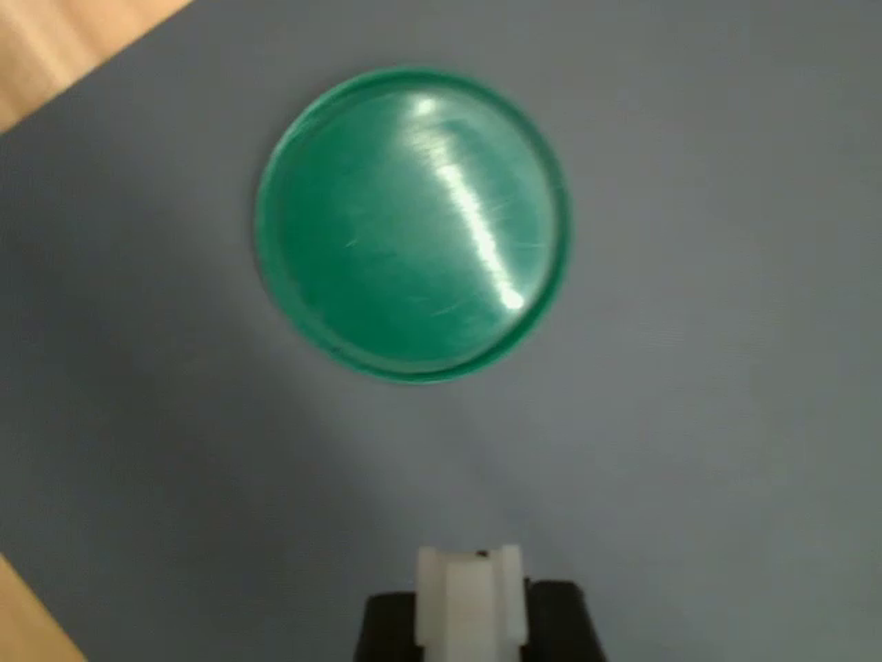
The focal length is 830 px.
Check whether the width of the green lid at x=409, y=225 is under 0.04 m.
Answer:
nope
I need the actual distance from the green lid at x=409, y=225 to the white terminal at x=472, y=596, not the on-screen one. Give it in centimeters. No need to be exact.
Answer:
Best guess: 15 cm.
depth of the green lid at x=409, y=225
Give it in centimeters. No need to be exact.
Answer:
The green lid at x=409, y=225 sits about 24 cm away.
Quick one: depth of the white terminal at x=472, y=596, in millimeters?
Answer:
Close to 106 mm.
